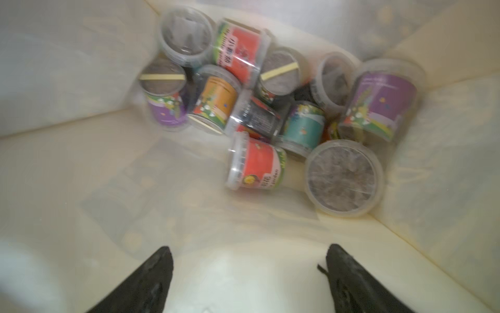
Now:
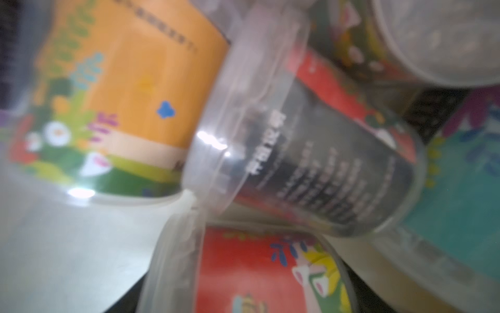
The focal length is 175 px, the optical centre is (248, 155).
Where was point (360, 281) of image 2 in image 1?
on the gripper
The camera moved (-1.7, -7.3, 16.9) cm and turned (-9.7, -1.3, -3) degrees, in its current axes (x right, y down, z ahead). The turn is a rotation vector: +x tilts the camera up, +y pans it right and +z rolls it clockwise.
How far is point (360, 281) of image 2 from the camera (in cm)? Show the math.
In image 1: it moves with the camera, so can't triangulate
Depth ≈ 6.9 cm
